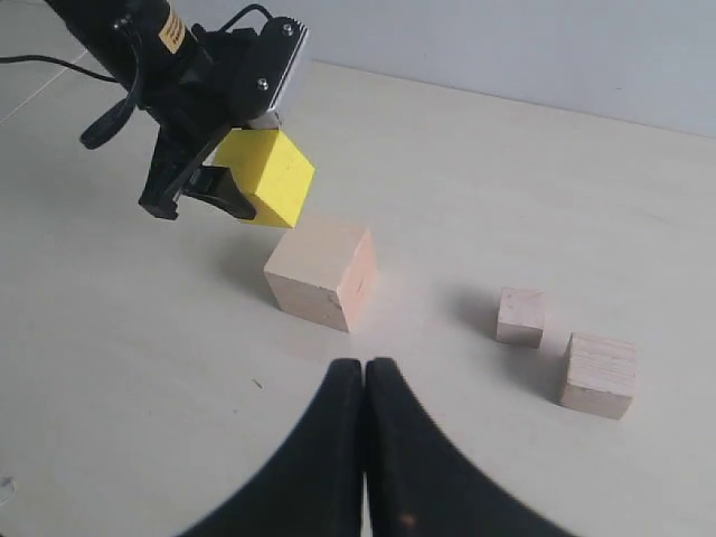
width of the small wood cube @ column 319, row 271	11.3 centimeters
